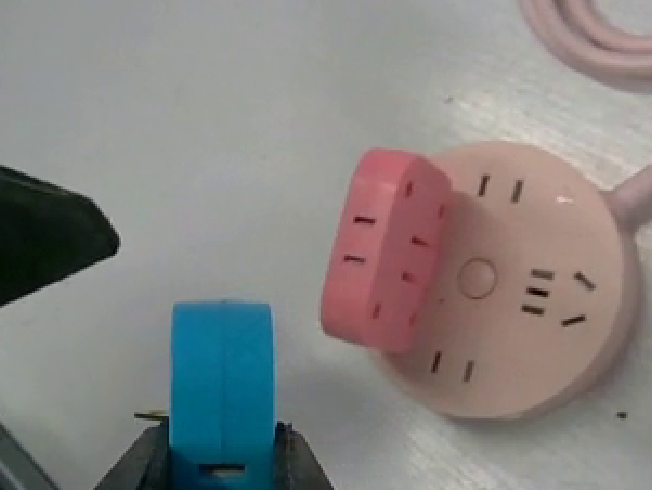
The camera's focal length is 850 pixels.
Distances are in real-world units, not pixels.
Straight-line distance, the spot at pixel 40,217 to the spot at pixel 336,300: 113 millimetres.
Straight-line distance, the spot at pixel 206,356 to the spot at pixel 531,181: 203 millimetres.
The distance between the lens and the spot at pixel 204,261 is 407 millimetres.
Between the spot at pixel 176,445 and the spot at pixel 336,300, the one that lies farther from the camera is the spot at pixel 336,300.
